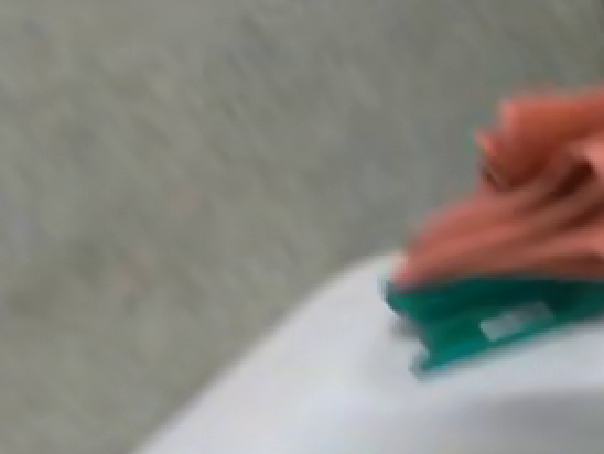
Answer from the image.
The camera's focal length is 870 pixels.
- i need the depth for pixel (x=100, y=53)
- roughly 0.800 metres
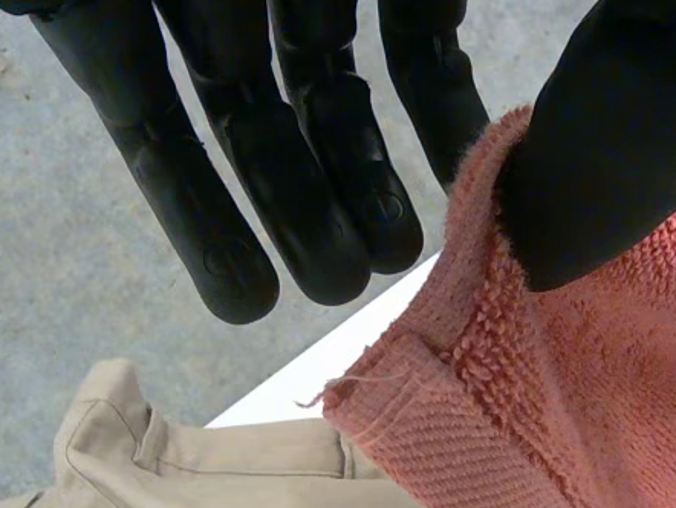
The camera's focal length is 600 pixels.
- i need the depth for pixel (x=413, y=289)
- roughly 0.680 metres
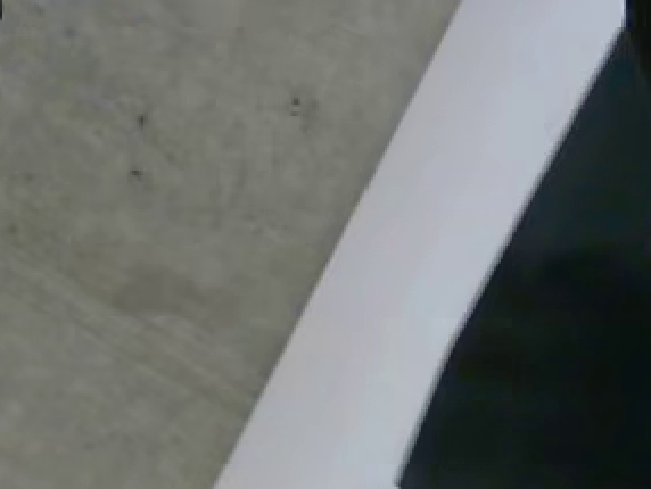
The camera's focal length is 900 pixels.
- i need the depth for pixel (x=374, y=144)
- roughly 0.691 metres
